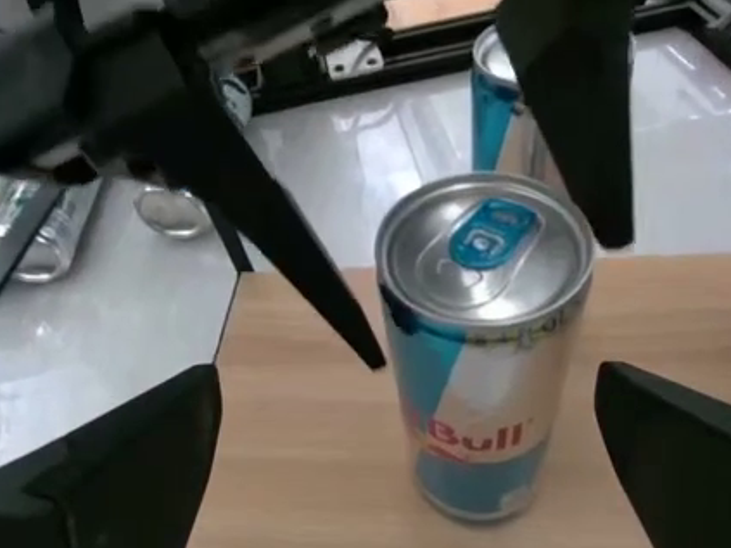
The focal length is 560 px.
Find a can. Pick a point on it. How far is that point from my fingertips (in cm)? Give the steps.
Where the fingertips would meet: pixel (408, 398), depth ≈ 10.9 cm
Can: pixel (483, 348), depth ≈ 12.8 cm
Ahead = object depth - fingertip depth = 12.8 - 10.9 = 1.9 cm
Right of the fingertips ≈ 1.9 cm
Down from the fingertips ≈ -0.8 cm
Distance = √(ahead² + right² + down²) = √(1.9² + 1.9² + (-0.8)²) = 2.8 cm
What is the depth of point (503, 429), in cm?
15.5
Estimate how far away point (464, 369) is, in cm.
13.5
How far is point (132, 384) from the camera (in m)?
0.350
